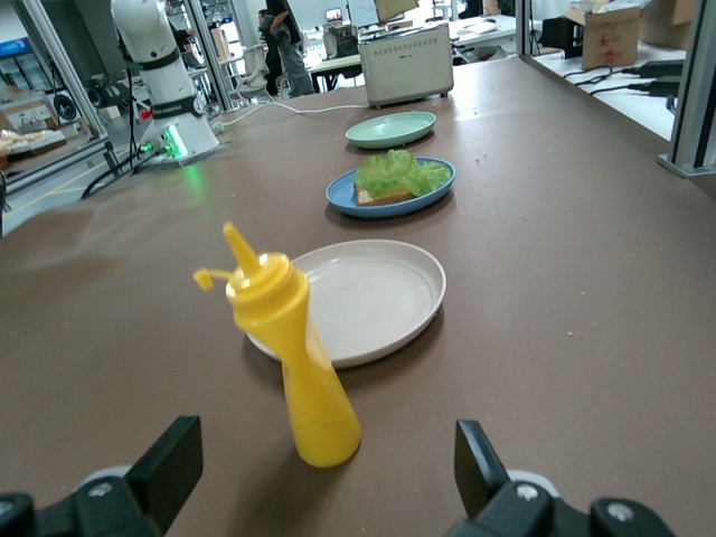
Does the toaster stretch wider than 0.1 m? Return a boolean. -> True
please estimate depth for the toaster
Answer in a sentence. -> Its depth is about 1.178 m.
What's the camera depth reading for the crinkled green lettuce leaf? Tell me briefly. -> Approximately 0.646 m.
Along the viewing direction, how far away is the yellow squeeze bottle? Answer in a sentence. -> The depth is 0.213 m.
